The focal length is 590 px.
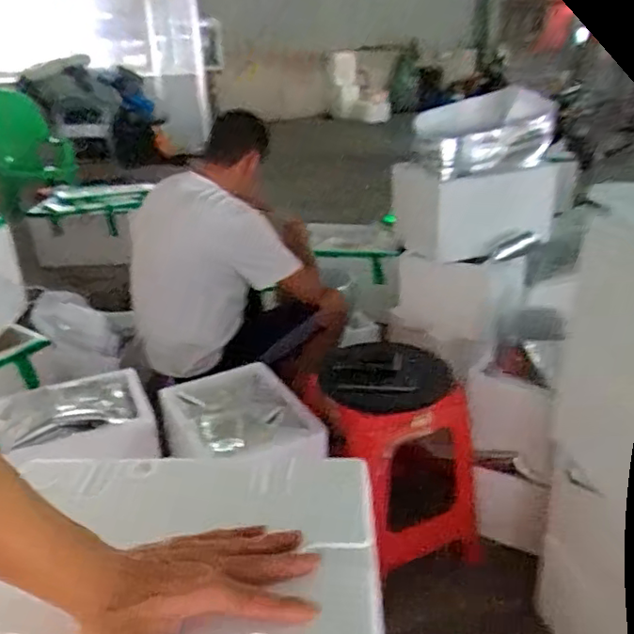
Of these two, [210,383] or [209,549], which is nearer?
[209,549]

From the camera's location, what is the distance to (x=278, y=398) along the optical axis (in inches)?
52.59

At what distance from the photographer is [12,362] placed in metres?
1.798

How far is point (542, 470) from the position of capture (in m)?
1.336

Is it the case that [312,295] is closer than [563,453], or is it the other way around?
[563,453]

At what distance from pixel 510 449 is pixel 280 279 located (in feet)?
2.580

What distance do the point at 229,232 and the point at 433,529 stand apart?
98.8 cm

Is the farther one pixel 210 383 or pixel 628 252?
pixel 210 383

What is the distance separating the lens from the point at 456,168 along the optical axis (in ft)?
4.831

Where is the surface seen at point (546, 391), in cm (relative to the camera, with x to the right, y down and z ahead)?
(51.0, 16.6, 131.0)

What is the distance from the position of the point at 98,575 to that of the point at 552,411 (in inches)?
44.86

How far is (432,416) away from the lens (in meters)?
1.223

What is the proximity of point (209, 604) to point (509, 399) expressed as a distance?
1.079m

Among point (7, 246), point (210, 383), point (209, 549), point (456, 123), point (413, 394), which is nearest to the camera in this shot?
point (209, 549)

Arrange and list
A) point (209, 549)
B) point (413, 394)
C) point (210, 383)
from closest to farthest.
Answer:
point (209, 549) → point (413, 394) → point (210, 383)

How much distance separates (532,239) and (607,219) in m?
0.438

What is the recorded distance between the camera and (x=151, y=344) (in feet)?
6.631

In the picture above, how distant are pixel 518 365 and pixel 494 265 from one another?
32.5 cm

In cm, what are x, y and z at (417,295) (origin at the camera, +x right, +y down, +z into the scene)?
(29.8, -6.3, 175.6)

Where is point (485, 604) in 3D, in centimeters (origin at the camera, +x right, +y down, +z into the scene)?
(38.7, 65.9, 135.5)

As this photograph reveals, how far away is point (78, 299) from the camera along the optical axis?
215.8 centimetres

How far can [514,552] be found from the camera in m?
1.442

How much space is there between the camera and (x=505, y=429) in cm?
137.2
